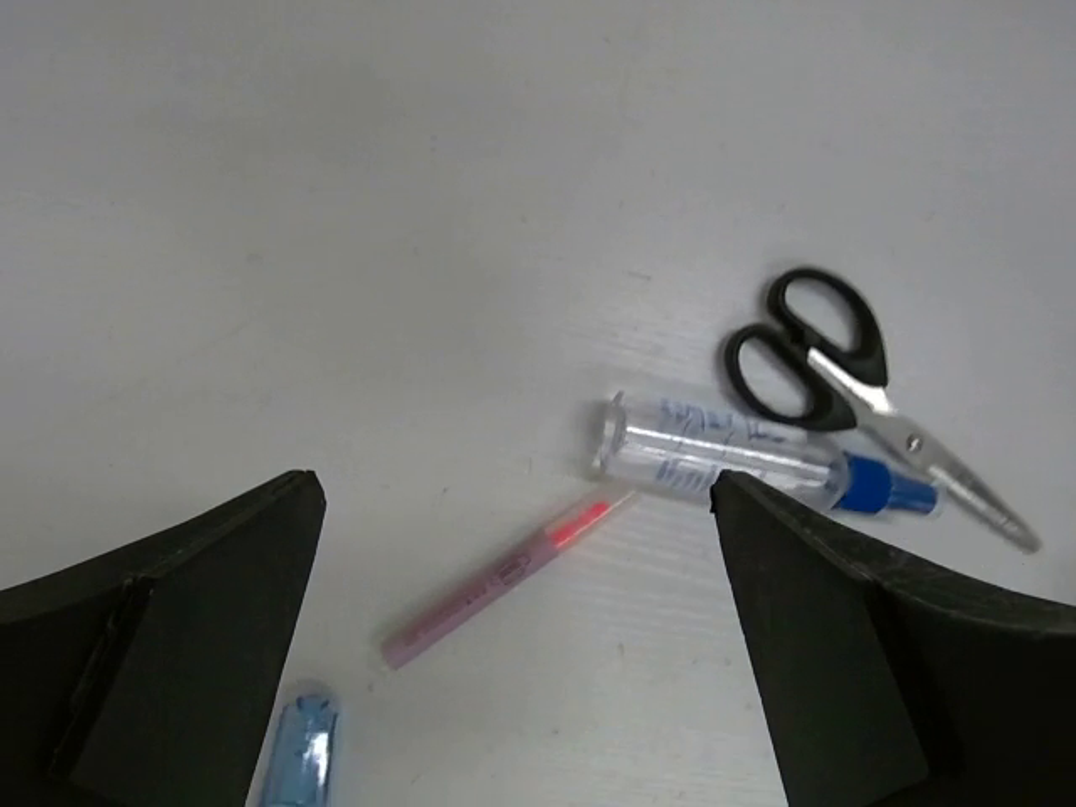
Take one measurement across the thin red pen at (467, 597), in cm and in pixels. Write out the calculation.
Actual size ≈ 11.3 cm
Edge pixels: (383, 658), (623, 487)
Size in the image = √((623 - 383)² + (658 - 487)²) = 295 px
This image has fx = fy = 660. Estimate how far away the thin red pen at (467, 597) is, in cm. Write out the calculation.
Distance = focal length · actual size / size in the image = 660 · 11.3 / 295 = 25.3 cm
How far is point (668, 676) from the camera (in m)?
0.259
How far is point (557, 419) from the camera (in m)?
0.260
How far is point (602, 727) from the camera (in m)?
0.257
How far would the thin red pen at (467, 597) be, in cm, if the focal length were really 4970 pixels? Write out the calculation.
Distance = focal length · actual size / size in the image = 4970 · 11.3 / 295 = 190.4 cm
